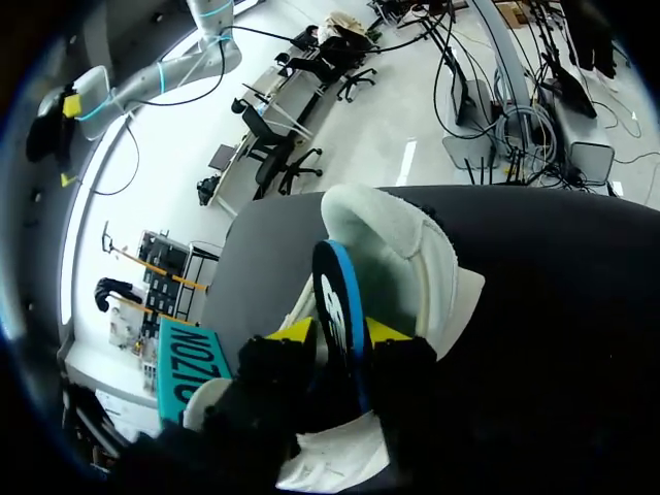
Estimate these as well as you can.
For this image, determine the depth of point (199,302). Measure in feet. 8.9
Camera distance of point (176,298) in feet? 6.9
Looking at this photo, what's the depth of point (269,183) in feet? 6.7
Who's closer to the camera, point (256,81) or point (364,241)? point (364,241)
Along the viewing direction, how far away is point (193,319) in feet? 8.7
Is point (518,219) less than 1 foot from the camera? Yes
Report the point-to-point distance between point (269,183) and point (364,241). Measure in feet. 6.9
